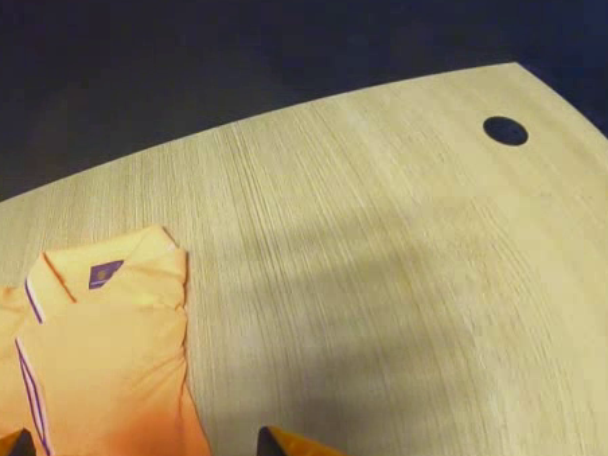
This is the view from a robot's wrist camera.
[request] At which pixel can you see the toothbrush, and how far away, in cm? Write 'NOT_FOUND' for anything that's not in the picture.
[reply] NOT_FOUND
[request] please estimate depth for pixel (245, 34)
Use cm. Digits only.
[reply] 43.0
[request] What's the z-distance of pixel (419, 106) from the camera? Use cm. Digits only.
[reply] 51.2
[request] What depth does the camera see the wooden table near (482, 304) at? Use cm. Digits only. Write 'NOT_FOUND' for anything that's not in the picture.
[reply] 32.7
